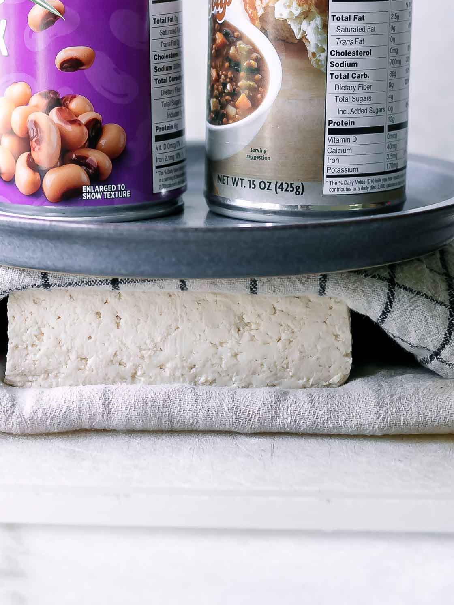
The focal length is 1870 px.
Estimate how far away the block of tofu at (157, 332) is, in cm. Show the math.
Edges: (7, 336), (350, 340)
True size ≈ 12.5 cm
Size in pixels = sqrt((350 - 7)^2 + (340 - 336)^2) = 343 px
Depth = focal length * true size / size in pixels = 1870 * 12.5 / 343 = 68.1 cm
